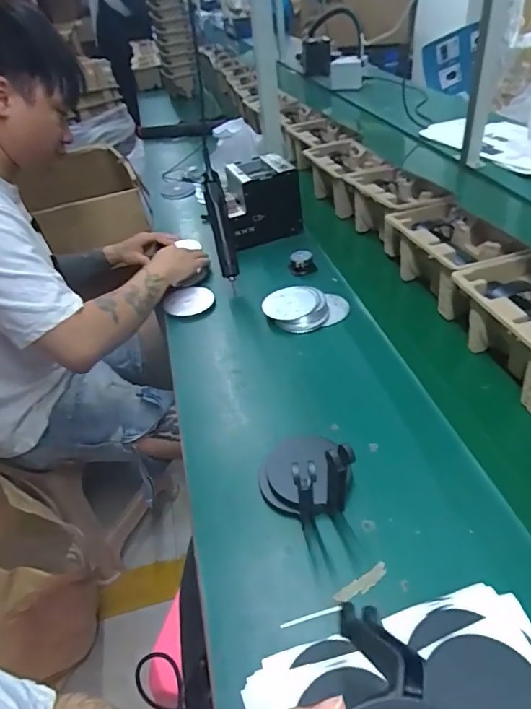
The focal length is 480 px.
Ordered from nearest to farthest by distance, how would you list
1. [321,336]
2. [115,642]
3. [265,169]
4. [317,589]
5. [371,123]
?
1. [317,589]
2. [321,336]
3. [265,169]
4. [115,642]
5. [371,123]

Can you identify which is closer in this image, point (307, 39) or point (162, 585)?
point (162, 585)

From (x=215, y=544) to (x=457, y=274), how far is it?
512 millimetres

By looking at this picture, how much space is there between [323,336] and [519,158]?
0.895 metres

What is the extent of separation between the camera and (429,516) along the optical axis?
20.80 inches

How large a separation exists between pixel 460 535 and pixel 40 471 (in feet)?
2.973

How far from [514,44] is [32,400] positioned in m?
2.634

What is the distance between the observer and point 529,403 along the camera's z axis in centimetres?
62.9

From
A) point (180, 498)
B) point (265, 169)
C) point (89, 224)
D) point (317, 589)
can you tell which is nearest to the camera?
point (317, 589)

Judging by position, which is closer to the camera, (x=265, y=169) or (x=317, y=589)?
(x=317, y=589)

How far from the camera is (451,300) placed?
2.520 ft

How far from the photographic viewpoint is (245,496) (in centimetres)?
56.9

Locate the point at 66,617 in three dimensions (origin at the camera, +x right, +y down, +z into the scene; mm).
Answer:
(-403, 531, 964)

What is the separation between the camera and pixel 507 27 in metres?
2.157

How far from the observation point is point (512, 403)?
662 millimetres

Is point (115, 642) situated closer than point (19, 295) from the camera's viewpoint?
No

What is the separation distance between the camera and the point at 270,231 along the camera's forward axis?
3.458 ft

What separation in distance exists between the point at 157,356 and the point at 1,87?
723 mm

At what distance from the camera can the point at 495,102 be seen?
235.1cm

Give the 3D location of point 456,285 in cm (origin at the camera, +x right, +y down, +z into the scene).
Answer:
(29.5, -10.7, 73.9)

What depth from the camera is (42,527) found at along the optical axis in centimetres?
105.5

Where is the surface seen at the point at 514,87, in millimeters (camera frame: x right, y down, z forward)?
(1224, -1312, 2345)

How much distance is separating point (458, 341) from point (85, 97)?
6.755ft
